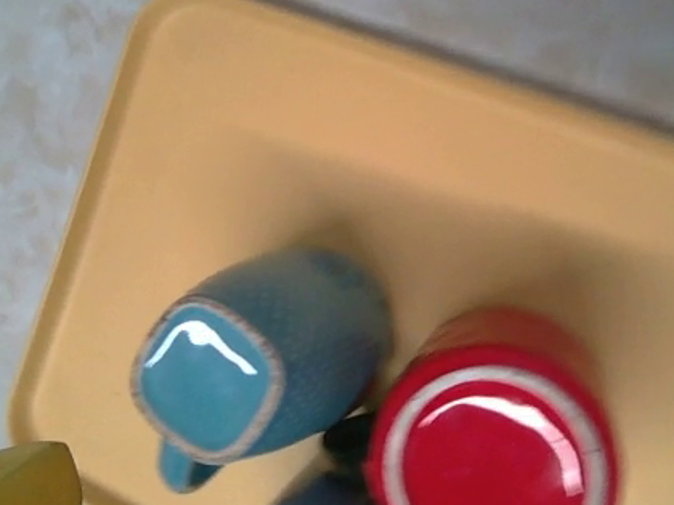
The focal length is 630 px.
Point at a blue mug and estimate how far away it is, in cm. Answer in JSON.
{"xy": [272, 348], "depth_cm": 20.0}
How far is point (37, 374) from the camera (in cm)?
33.7
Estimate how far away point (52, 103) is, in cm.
34.1
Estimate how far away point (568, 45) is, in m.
0.280
